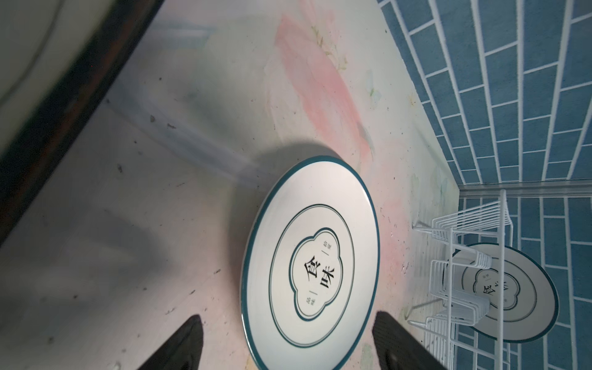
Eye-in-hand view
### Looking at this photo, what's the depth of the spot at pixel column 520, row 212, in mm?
about 594 mm

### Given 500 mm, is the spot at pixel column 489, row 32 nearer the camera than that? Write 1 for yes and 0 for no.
1

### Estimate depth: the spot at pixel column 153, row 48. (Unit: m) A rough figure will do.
about 0.11 m

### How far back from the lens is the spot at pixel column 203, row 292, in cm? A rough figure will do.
about 13 cm

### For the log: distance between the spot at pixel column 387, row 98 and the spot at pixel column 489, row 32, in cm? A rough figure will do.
about 17 cm

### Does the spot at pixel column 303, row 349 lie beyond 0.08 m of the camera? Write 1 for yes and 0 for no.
1

